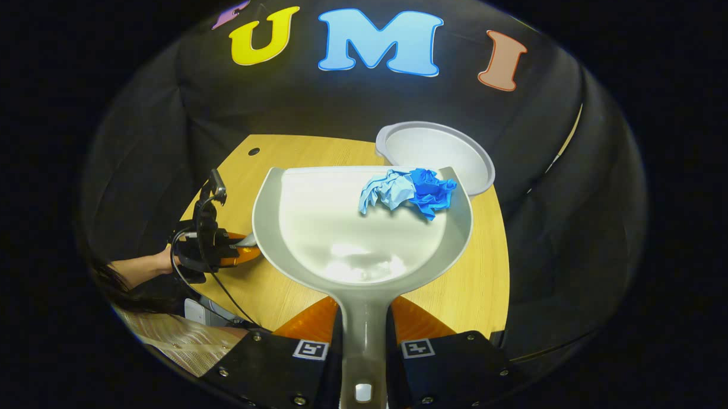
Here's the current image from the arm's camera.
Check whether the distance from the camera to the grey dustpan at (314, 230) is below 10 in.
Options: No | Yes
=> Yes
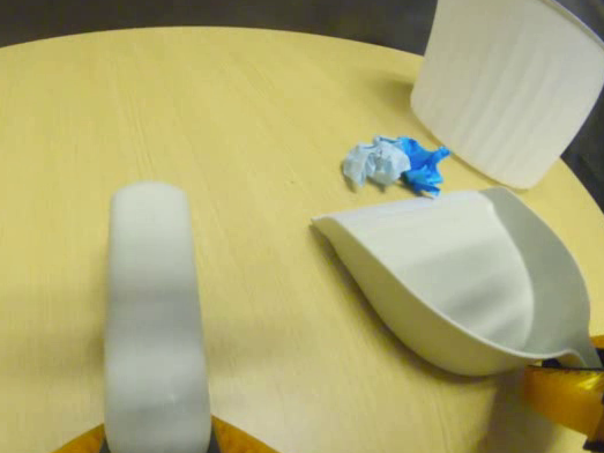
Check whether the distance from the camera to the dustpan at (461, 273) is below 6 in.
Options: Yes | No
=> No
